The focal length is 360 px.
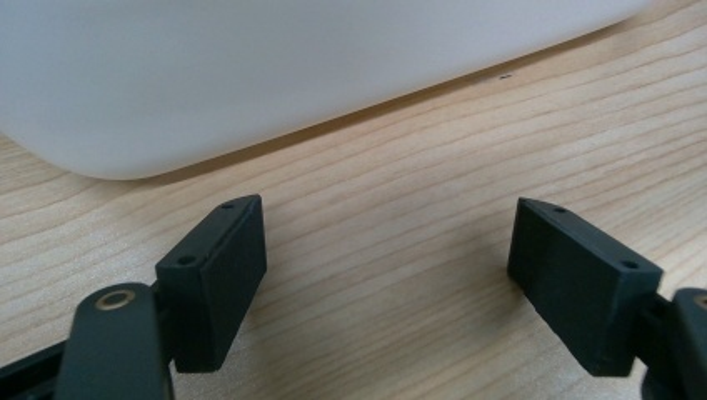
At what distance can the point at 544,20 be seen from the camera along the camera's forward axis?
12.2cm

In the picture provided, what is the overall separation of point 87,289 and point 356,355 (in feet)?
0.259

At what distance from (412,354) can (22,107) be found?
108 mm

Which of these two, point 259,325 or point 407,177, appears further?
point 407,177

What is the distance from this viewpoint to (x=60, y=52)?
0.071 m

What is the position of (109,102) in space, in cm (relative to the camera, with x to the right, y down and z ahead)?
(-5.7, -2.3, 8.3)

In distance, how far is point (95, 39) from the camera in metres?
0.070

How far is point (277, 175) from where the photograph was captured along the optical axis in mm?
121

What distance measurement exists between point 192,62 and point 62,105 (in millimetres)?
30

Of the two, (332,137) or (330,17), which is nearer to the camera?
(330,17)

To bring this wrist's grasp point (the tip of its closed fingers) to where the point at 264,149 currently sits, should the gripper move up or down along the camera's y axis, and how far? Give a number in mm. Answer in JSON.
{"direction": "up", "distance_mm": 25}

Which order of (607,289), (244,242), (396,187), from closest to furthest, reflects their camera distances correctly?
(607,289) < (244,242) < (396,187)

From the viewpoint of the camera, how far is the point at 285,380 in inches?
3.63

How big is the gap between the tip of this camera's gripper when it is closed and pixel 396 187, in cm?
1.4

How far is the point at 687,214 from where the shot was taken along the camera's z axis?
11.4cm

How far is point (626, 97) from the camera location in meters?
0.139

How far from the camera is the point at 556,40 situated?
0.135 meters

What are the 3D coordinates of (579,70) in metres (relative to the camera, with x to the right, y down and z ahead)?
(0.092, -0.053, 0.146)

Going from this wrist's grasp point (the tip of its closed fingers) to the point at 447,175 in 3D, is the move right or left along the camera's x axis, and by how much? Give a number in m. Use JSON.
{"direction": "right", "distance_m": 0.022}

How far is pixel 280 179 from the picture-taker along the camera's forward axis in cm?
12.1

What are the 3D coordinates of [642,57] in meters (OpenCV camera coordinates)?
(0.121, -0.060, 0.150)

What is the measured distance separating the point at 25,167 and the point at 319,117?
102mm

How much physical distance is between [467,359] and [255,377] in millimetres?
55

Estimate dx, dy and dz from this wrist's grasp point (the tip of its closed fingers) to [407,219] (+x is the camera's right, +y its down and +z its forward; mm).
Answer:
(7, -2, 0)

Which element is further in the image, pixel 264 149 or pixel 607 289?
pixel 264 149

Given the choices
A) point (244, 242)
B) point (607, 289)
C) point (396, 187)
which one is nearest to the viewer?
point (607, 289)

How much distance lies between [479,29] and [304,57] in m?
0.058
